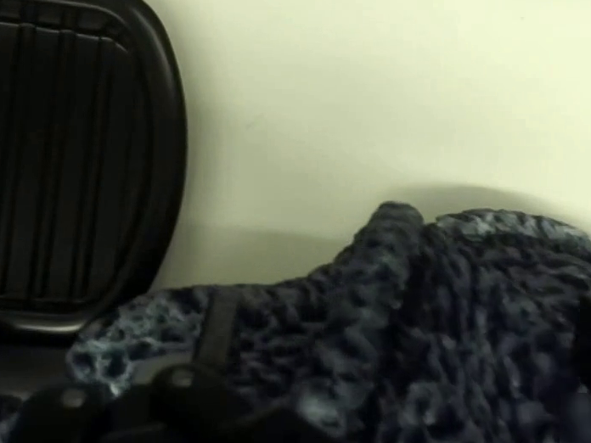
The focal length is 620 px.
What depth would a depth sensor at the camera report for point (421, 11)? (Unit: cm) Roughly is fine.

About 31 cm.

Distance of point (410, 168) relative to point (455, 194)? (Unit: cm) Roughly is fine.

About 3 cm.

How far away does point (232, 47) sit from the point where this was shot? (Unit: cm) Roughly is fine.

About 30 cm.

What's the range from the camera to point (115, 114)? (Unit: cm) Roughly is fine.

About 28 cm.

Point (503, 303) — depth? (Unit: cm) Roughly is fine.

About 24 cm.

